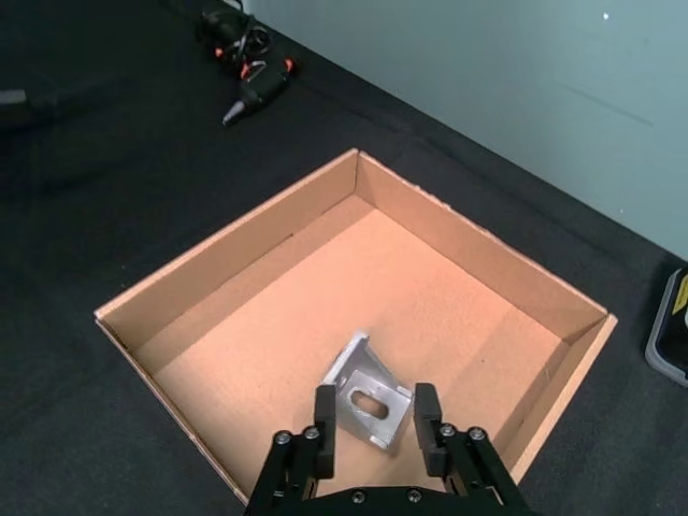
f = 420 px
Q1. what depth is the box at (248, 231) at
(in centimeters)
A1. 26.8

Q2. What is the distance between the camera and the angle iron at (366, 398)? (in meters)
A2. 0.233

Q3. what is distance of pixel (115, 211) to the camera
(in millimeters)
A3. 309

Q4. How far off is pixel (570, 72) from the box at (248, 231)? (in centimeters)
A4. 51.1

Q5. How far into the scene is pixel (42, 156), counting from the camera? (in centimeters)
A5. 33.8

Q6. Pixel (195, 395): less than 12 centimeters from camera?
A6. no

